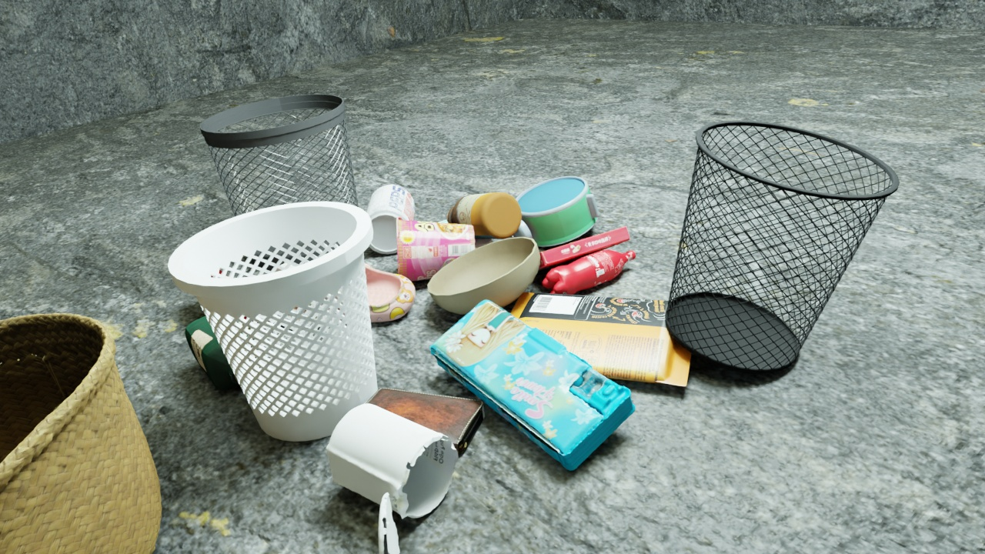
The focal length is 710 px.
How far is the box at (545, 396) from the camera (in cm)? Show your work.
Edges: (458, 319), (607, 438)
Physical size ≈ 19.5 cm
Apparent size = √((607 - 458)² + (438 - 319)²) = 191 px
Distance = focal length · physical size / apparent size = 710 · 19.5 / 191 = 72.5 cm
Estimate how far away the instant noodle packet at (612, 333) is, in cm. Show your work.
Edges: (512, 314), (669, 333)
Physical size ≈ 18.2 cm
Apparent size = √((669 - 512)² + (333 - 314)²) = 158 px
Distance = focal length · physical size / apparent size = 710 · 18.2 / 158 = 81.8 cm
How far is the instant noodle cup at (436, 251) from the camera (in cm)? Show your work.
Edges: (397, 247), (475, 247)
Physical size ≈ 11.1 cm
Apparent size = 475 - 397 = 78 px
Distance = focal length · physical size / apparent size = 710 · 11.1 / 78 = 101.0 cm
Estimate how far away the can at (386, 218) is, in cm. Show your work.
Edges: (391, 184), (391, 254)
Physical size ≈ 11.5 cm
Apparent size = 254 - 184 = 70 px
Distance = focal length · physical size / apparent size = 710 · 11.5 / 70 = 116.6 cm
